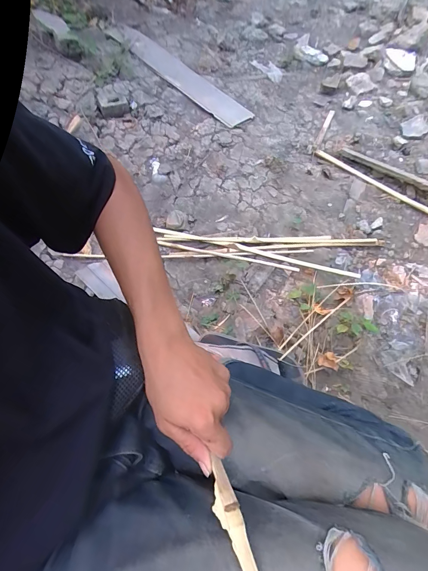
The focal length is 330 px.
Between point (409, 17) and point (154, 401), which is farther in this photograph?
point (409, 17)

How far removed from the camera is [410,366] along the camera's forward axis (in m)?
0.800

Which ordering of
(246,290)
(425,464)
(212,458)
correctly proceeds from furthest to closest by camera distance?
(246,290)
(425,464)
(212,458)

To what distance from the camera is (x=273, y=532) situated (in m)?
0.301

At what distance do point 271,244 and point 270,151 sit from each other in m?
0.374

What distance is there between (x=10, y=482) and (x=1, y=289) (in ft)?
0.570

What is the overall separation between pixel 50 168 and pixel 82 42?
1.270 m

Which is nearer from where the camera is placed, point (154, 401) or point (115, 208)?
point (154, 401)

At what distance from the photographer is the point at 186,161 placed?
1.059 meters

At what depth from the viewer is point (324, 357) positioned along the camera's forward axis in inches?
31.58

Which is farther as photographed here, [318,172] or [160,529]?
[318,172]

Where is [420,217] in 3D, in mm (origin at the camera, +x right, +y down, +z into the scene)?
(631, -207, 994)

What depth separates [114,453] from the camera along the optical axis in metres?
0.389

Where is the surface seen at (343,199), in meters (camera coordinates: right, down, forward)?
(0.405, -0.270, 1.021)

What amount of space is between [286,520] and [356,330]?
1.933 ft

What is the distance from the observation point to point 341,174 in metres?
1.066

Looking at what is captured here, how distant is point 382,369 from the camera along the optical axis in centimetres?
80.2

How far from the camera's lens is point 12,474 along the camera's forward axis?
0.966 feet

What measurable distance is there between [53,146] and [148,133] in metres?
0.875

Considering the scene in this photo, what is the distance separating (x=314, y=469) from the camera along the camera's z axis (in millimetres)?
360

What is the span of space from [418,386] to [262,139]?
2.876ft

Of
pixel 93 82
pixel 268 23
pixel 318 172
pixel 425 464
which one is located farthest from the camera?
pixel 268 23

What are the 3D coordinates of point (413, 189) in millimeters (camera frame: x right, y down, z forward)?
(620, -297, 1011)
